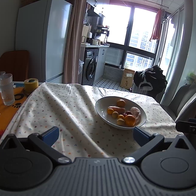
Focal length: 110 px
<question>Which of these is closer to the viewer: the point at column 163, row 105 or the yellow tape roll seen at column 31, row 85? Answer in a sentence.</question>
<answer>Looking at the point at column 163, row 105 and the yellow tape roll seen at column 31, row 85, what sits nearer the lens is the yellow tape roll seen at column 31, row 85.</answer>
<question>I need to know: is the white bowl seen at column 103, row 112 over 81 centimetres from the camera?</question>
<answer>no</answer>
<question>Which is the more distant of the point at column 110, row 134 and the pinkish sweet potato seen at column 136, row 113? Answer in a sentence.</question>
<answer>Of the point at column 110, row 134 and the pinkish sweet potato seen at column 136, row 113, the one sitting further away is the pinkish sweet potato seen at column 136, row 113.</answer>
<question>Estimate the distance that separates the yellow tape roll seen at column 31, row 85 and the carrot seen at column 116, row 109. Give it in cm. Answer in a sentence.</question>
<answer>The distance of the yellow tape roll seen at column 31, row 85 from the carrot seen at column 116, row 109 is about 42.1 centimetres.</answer>
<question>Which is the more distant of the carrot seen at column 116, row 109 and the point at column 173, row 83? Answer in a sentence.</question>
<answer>In this photo, of the carrot seen at column 116, row 109 and the point at column 173, row 83, the more distant one is the point at column 173, row 83.</answer>
